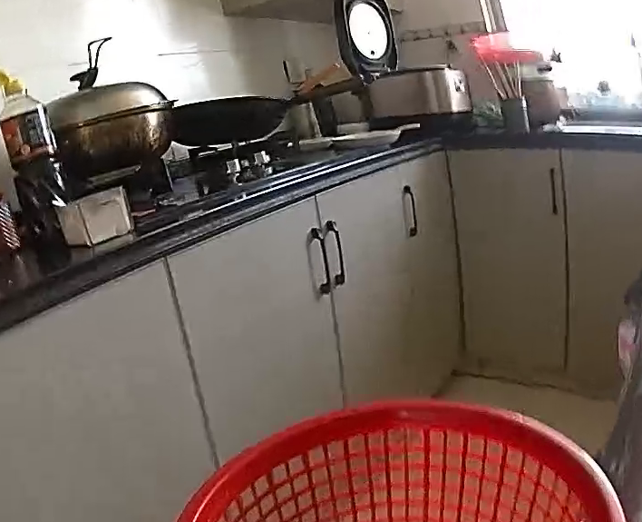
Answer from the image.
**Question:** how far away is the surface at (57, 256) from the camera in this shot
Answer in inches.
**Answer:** About 26.3 inches.

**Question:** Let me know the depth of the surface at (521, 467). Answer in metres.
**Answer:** About 0.273 metres.

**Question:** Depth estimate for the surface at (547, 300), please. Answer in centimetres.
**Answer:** About 160.2 centimetres.

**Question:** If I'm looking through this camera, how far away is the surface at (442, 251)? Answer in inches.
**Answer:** About 63.3 inches.

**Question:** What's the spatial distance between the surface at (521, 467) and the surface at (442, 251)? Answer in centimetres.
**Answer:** About 136.5 centimetres.

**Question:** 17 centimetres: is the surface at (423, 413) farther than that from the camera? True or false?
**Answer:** True.

